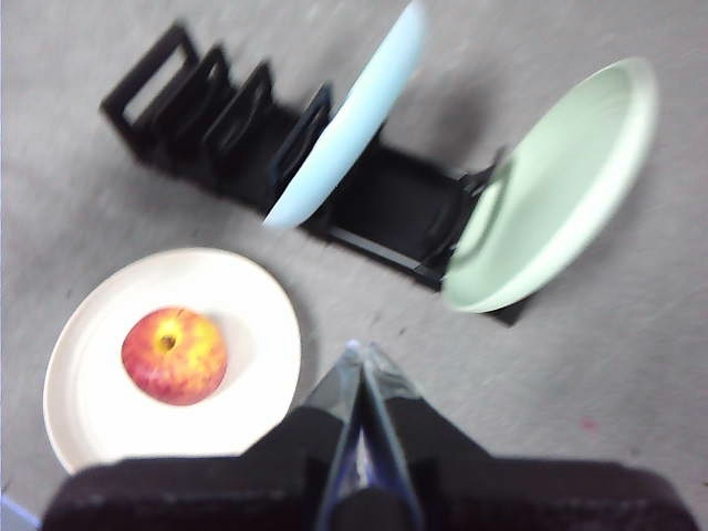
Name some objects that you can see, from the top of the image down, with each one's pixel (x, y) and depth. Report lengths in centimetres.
light blue plate: [371, 99]; 29.7 cm
light green plate: [549, 199]; 36.0 cm
white plate: [94, 413]; 39.6 cm

